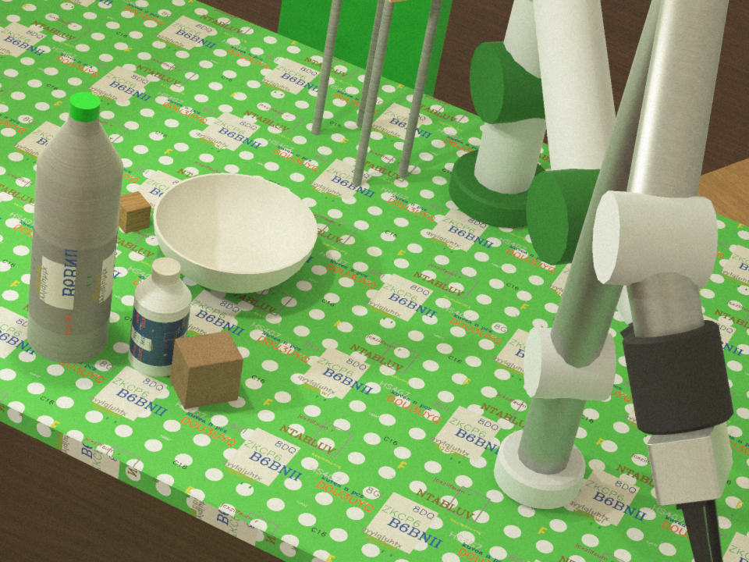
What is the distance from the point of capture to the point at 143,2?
2.739 metres

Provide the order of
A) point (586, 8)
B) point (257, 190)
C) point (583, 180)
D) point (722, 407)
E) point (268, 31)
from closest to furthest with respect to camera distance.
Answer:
point (722, 407) → point (583, 180) → point (586, 8) → point (257, 190) → point (268, 31)

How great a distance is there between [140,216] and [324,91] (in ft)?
1.061

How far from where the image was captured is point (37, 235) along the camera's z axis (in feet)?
6.768

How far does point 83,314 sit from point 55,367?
0.073 m

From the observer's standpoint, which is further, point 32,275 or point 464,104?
point 464,104

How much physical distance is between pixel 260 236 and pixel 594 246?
86.1 centimetres

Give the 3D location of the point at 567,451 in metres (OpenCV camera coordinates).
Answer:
(0.200, 0.176, 2.063)

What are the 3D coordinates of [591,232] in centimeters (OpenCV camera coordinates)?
(20.4, -4.5, 187.6)

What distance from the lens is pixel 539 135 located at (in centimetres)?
241.5

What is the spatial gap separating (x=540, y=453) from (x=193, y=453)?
1.179ft

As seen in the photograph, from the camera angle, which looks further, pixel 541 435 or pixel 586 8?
pixel 586 8

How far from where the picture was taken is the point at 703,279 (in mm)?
1509

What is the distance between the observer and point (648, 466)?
2.159 metres

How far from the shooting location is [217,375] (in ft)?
6.901

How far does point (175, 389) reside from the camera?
2.136 meters

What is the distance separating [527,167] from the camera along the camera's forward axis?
2439 mm
